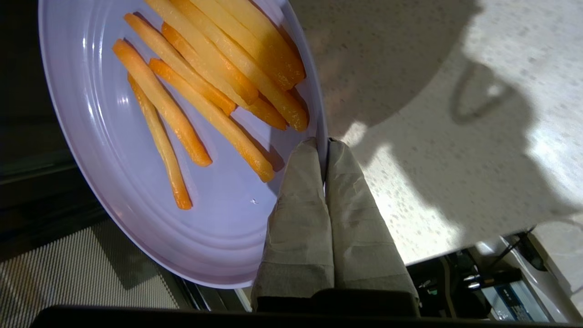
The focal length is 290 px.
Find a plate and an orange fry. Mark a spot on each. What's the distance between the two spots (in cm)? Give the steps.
Plate: at (203, 242), depth ≈ 18.3 cm
Orange fry: at (128, 56), depth ≈ 16.8 cm
Difference across the image ≈ 11.7 cm
Depth difference = 18.3 − 16.8 = 1.5 cm
Distance = √(difference across the image² + depth difference²) = √(11.7² + 1.5²) = 11.8 cm
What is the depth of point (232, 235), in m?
0.175
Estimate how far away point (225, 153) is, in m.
0.165
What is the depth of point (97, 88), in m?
0.189
